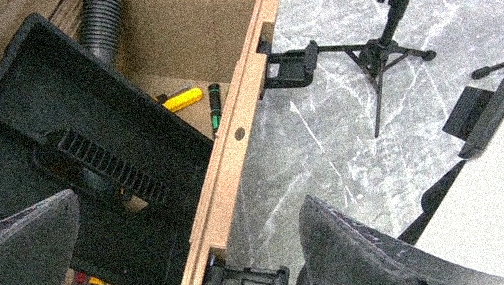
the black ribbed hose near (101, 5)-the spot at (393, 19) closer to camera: the black ribbed hose near (101, 5)
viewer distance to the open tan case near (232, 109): 13.6 inches
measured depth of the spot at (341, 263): 4.1 inches
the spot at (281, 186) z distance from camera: 19.7 inches
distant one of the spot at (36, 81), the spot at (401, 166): the spot at (401, 166)
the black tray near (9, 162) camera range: 12.7 inches
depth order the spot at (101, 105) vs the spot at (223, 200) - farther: the spot at (101, 105)
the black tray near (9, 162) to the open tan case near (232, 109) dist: 8.3 inches
